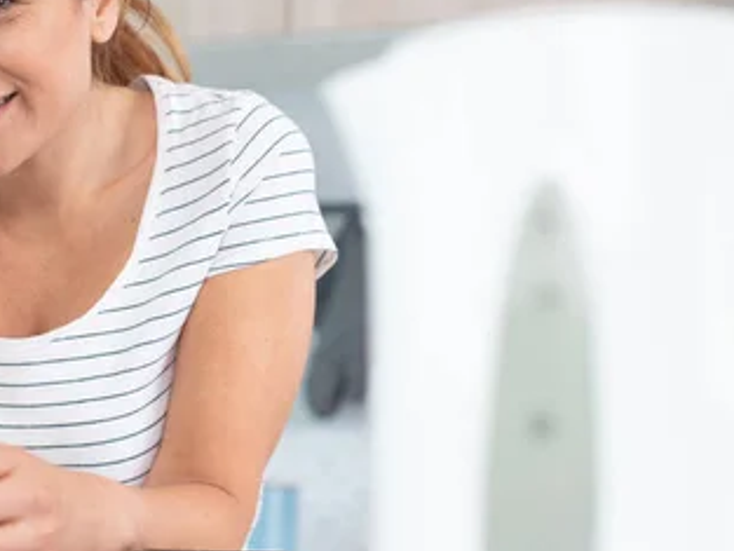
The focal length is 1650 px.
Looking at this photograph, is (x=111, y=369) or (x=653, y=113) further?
(x=111, y=369)

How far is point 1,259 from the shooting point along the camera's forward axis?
1483 millimetres

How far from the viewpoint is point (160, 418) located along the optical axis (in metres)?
1.40

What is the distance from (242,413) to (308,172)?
0.82 ft

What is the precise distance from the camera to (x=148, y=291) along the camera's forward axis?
1366 mm

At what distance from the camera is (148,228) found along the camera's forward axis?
4.59ft

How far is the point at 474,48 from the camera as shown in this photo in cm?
47

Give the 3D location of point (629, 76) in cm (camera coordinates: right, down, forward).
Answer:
(7, -5, 46)

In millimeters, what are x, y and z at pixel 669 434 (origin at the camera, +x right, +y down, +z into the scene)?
(82, 43, 456)

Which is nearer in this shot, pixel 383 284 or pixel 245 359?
pixel 383 284

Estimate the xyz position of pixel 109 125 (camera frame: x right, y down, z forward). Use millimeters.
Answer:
(-240, -140, 1524)

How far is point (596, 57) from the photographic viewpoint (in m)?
0.46

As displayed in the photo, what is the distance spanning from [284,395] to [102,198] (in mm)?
292

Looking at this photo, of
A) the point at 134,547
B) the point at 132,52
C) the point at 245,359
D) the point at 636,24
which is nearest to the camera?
the point at 636,24

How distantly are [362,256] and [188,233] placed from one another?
6.25ft

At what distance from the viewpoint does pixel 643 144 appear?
459mm

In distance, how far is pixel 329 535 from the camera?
131 inches

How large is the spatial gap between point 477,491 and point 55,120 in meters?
1.02

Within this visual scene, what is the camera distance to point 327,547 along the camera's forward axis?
3.30 metres

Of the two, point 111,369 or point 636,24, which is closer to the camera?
point 636,24

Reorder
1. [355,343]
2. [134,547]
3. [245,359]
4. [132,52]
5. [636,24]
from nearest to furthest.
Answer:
[636,24], [134,547], [245,359], [132,52], [355,343]

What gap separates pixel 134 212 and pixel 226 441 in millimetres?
284

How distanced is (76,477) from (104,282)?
0.50 metres
